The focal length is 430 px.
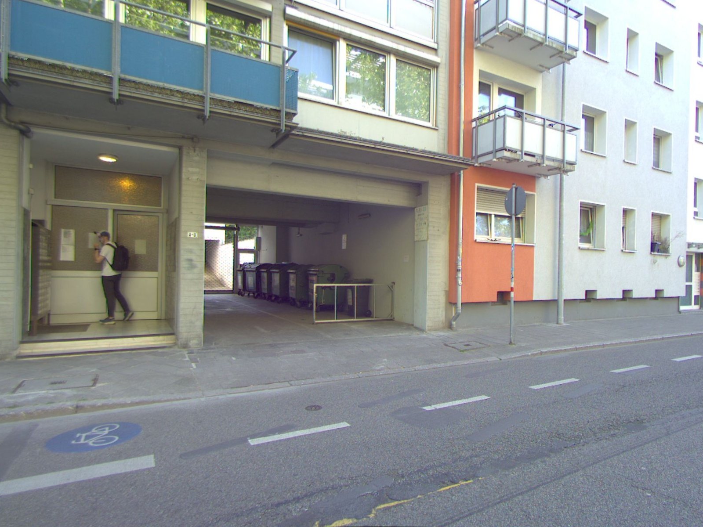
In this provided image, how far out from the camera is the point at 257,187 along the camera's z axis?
881cm

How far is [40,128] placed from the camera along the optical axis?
22.8 feet

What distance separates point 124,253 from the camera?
9137mm

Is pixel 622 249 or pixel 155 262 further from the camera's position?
pixel 622 249

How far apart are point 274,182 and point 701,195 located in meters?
16.4

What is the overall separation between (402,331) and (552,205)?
5.79 metres

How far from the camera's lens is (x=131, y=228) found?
378 inches

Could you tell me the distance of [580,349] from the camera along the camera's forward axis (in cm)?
823

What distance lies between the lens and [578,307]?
12.6 m

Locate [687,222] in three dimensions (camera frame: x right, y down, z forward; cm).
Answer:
(1242, -144, 1519)

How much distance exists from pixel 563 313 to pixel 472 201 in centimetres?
473

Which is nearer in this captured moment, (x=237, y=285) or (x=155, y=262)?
(x=155, y=262)

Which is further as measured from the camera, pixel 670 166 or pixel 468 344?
pixel 670 166

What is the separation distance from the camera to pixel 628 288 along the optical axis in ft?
44.2

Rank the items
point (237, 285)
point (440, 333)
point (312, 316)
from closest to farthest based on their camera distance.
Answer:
1. point (440, 333)
2. point (312, 316)
3. point (237, 285)

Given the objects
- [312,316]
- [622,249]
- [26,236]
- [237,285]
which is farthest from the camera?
[237,285]

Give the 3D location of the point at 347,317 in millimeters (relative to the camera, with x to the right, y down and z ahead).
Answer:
(-97, 1343, 11174)

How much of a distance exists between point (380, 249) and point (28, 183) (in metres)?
7.79

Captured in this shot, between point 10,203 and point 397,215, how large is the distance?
775cm

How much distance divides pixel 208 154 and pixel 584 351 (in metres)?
8.01

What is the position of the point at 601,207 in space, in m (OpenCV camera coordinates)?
(7.64, -1.66, 12.78)

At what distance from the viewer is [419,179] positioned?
10.1m

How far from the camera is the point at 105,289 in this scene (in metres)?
8.95
